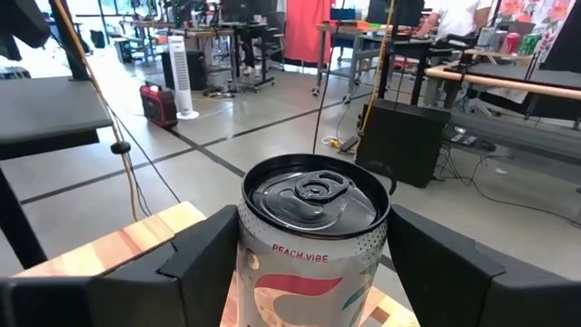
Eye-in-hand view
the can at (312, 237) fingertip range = 2 cm
